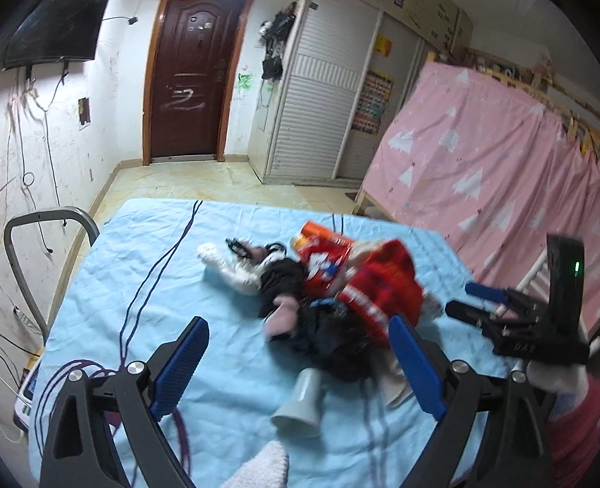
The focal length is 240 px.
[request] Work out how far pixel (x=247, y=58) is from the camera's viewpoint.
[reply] Maybe 179 centimetres.
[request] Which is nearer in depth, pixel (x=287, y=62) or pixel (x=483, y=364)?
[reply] Going with pixel (x=483, y=364).
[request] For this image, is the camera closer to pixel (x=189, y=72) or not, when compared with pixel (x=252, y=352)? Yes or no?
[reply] no
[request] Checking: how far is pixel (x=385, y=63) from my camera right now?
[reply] About 176 centimetres.
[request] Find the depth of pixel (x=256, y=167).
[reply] The camera is 228 centimetres from pixel (x=256, y=167).
